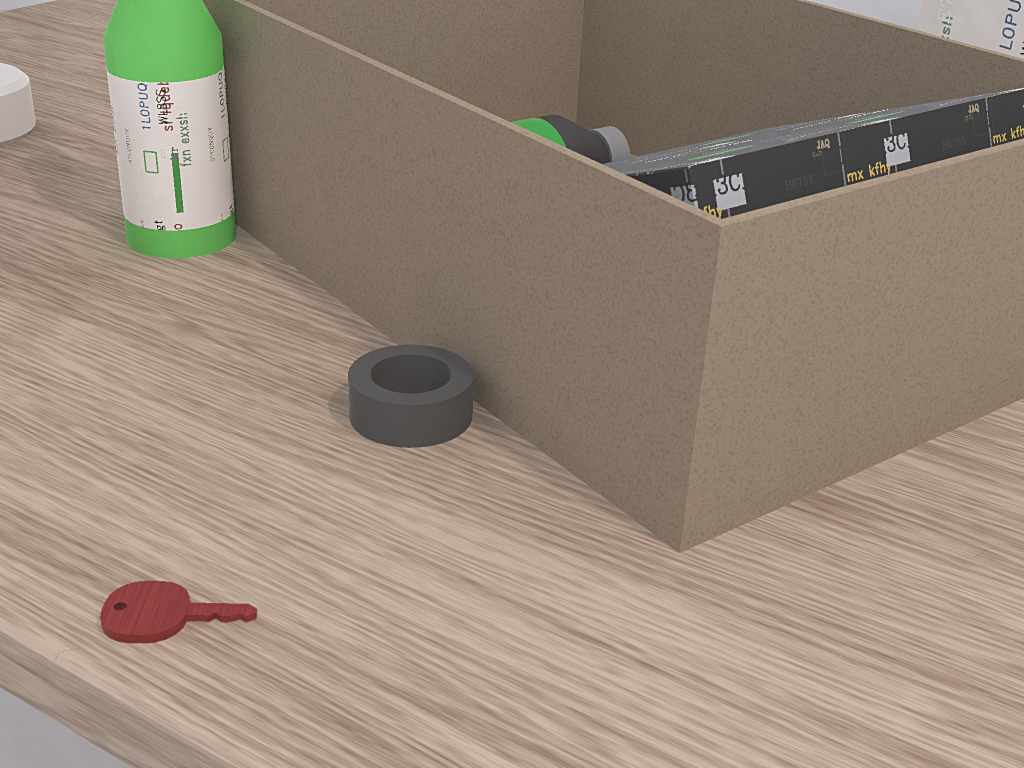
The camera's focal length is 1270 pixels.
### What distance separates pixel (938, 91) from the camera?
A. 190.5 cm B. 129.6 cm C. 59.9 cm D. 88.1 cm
C

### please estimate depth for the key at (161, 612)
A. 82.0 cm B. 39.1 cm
B

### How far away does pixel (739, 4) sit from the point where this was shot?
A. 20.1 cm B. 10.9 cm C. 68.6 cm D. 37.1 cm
C

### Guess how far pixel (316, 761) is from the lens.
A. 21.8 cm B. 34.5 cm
B

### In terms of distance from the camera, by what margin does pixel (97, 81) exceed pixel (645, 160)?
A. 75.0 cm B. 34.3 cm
B

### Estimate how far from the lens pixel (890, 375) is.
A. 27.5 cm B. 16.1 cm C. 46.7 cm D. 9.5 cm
C

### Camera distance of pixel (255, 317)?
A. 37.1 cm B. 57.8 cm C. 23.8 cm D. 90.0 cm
B

